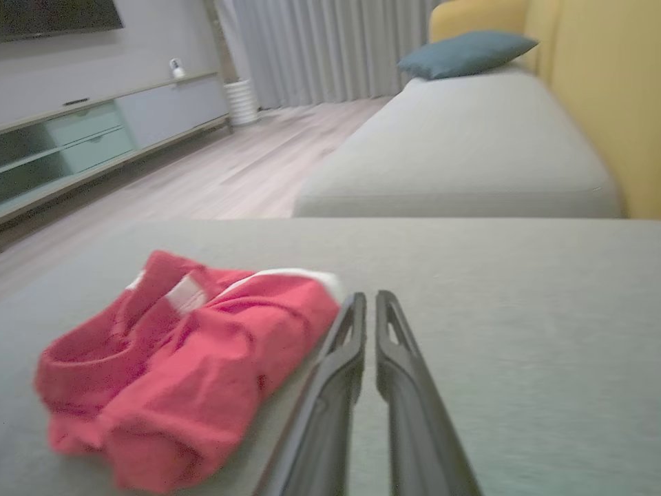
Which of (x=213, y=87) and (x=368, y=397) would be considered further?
(x=213, y=87)

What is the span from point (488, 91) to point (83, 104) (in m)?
2.119

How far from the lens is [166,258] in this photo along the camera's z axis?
25.5cm

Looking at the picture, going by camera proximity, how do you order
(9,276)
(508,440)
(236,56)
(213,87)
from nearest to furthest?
(508,440) < (9,276) < (213,87) < (236,56)

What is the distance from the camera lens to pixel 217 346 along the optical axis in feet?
0.654

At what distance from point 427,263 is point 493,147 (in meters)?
0.400

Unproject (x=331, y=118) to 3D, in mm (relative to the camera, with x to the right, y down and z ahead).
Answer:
(17, -1088, 2979)

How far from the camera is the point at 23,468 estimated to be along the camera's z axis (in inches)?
8.48

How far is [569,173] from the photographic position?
48.9cm

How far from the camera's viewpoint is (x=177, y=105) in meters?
2.637

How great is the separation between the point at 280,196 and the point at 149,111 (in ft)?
4.690

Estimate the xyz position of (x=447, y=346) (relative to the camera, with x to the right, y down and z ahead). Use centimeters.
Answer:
(7.5, 6.3, 20.7)

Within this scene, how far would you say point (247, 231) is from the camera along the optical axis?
455 mm

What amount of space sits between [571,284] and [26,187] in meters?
2.383

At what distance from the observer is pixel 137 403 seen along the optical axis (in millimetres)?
163

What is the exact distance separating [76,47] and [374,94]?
7.983 ft

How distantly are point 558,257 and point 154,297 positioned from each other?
313mm

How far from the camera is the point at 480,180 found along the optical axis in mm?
519

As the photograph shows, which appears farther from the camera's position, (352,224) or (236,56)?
(236,56)

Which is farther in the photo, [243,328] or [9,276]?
[9,276]

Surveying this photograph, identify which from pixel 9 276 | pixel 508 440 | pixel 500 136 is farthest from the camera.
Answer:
pixel 9 276

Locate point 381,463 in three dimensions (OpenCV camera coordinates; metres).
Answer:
(0.025, 0.108, 0.159)

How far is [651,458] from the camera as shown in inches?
5.02
